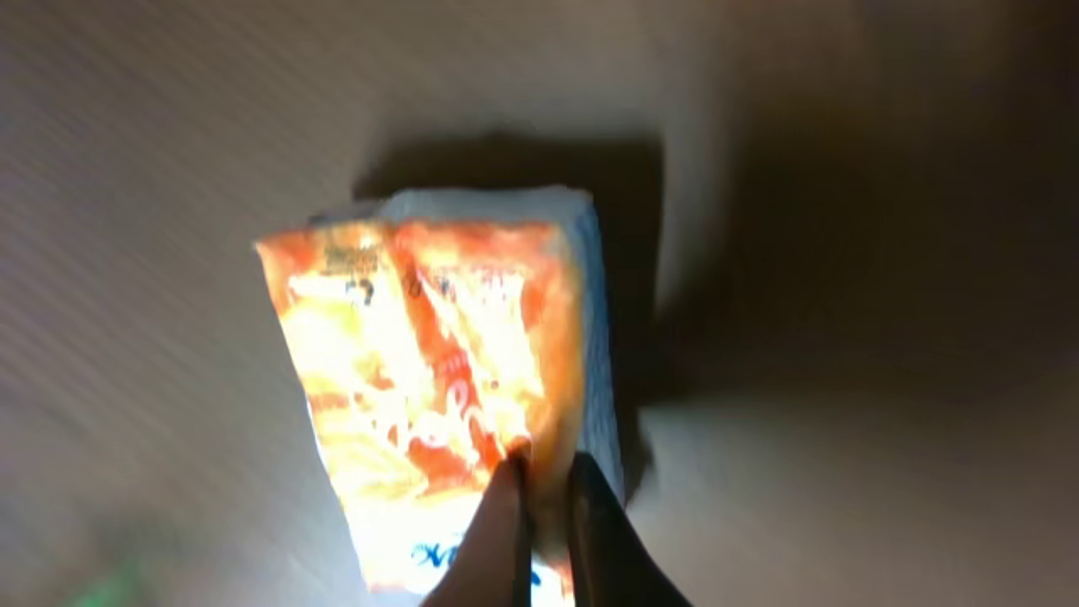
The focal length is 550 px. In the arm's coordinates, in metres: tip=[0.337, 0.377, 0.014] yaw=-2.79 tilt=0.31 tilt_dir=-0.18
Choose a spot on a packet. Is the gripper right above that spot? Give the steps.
Packet: pixel (429, 306)
Where the gripper would land: (561, 439)
Gap right in the image ≈ -0.017 m
Gap up in the image ≈ 0.034 m
Image right, in the arm's axes = (cos(yaw), sin(yaw)) = (cos(-2.79), sin(-2.79)) = (-0.939, -0.344)
Image up, in the arm's axes = (-sin(yaw), cos(yaw)) = (0.344, -0.939)
Move = gap right * image right + gap up * image up = -0.017 * (-0.939, -0.344) + 0.034 * (0.344, -0.939) = (0.028, -0.026) m
Target = tip + move = (0.337, 0.377) + (0.028, -0.026) = (0.365, 0.351) m
Distance to move = sqrt(0.028^2 + (-0.026)^2) = 0.038 m
Lined up (within 0.02 m)? 0.038 >= 0.02, so no
